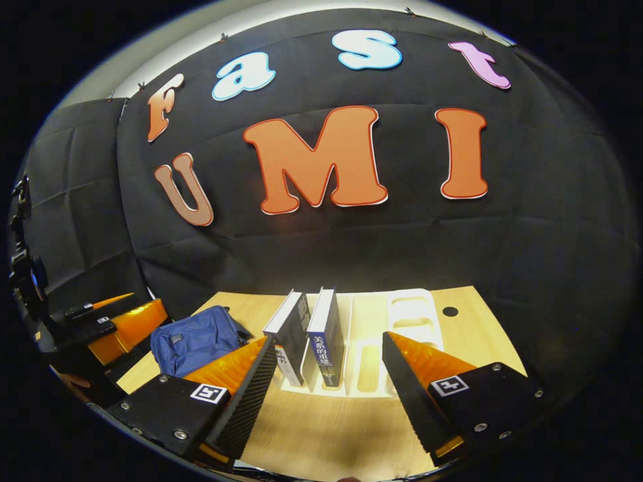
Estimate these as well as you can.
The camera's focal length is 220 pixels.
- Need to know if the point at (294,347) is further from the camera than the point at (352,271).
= no
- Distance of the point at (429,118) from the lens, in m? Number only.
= 0.434
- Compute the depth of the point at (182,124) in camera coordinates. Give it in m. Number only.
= 0.512
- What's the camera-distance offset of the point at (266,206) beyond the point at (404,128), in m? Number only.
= 0.176
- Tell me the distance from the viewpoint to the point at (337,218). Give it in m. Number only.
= 0.630
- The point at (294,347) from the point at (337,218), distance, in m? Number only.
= 0.415
